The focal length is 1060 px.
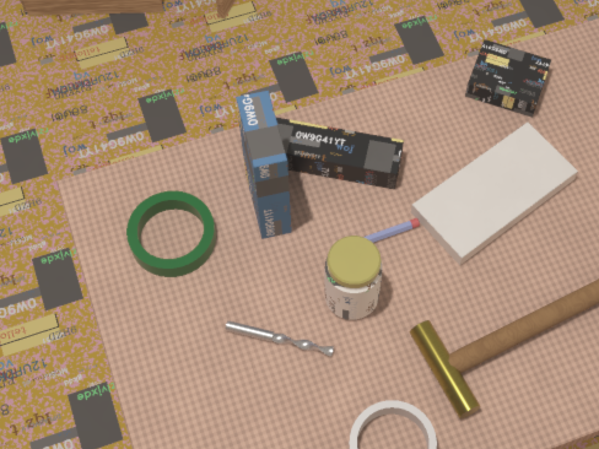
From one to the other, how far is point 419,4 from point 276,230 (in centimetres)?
106.3

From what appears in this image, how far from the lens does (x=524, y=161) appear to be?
1.260m

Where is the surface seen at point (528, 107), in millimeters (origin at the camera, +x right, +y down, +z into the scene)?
(283, -145, 1297)

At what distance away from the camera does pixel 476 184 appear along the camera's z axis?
124.6 centimetres

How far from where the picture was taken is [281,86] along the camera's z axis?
2.066m

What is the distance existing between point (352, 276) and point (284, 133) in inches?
9.34

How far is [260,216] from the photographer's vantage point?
3.910ft

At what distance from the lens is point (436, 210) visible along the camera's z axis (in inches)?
48.50

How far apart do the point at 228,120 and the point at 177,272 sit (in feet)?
2.808

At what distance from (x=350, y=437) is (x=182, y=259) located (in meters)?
0.279

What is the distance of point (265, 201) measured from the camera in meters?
1.164

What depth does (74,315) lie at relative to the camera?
185.7cm

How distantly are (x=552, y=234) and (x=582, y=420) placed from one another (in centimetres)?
22.5

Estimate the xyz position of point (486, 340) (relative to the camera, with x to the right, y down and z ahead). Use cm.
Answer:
(20.5, 12.7, 115.5)

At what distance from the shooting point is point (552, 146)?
126.9cm

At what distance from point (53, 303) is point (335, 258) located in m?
0.889

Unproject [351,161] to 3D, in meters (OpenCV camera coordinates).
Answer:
(0.061, -0.074, 1.244)

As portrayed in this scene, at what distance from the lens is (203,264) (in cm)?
123.0
